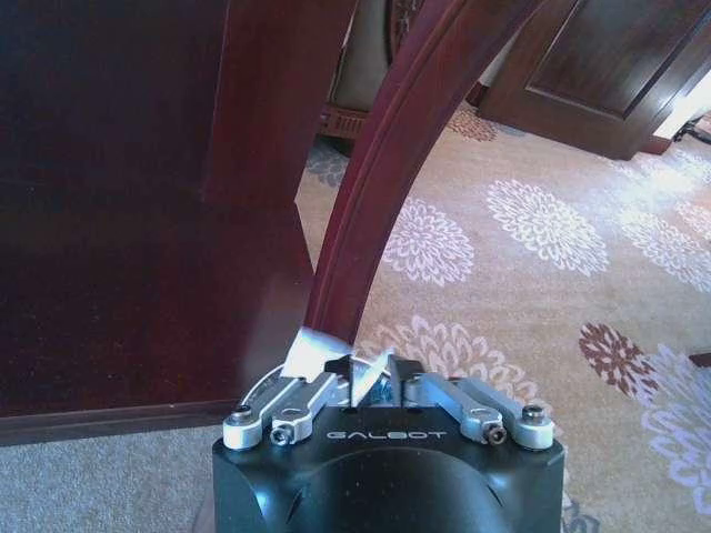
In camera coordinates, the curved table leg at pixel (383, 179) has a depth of 457 mm.
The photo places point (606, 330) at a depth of 1111 mm.
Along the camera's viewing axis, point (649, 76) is 1782 mm out.
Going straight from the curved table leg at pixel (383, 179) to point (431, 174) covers 965 mm.
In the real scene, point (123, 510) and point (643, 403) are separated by 1039 mm, point to point.
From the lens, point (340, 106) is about 1143 mm away.
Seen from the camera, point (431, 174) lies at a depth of 1374 mm.
